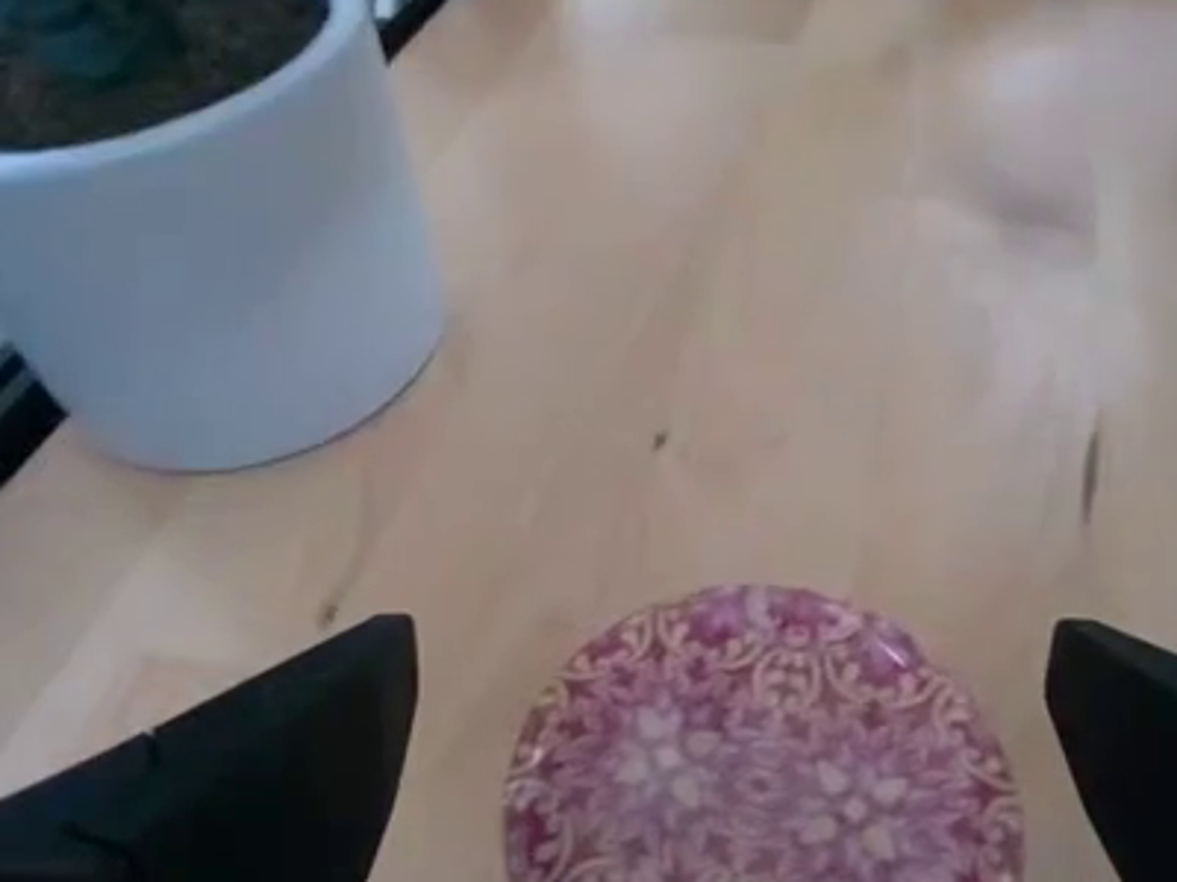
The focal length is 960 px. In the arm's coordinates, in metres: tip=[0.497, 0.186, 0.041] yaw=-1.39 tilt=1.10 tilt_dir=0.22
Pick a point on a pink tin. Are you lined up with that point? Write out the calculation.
Pink tin: pixel (763, 807)
Where the gripper would land, going straight down: (748, 719)
Gap right in the picture ≈ 0.001 m
Gap up in the picture ≈ -0.011 m
Picture right, in the arm's axes = (cos(yaw), sin(yaw)) = (cos(-1.39), sin(-1.39)) = (0.180, -0.984)
Picture up, in the arm's axes = (-sin(yaw), cos(yaw)) = (0.984, 0.180)
Move = gap right × picture right + gap up × picture up = 0.001 × (0.180, -0.984) + (-0.011) × (0.984, 0.180) = (-0.011, -0.003) m
Goal = tip + move = (0.497, 0.186) + (-0.011, -0.003) = (0.486, 0.183) m
Length of the move = √((-0.011)² + (-0.003)²) = 0.011 m
Lined up (within 0.02 m)? 0.011 < 0.02, so yes
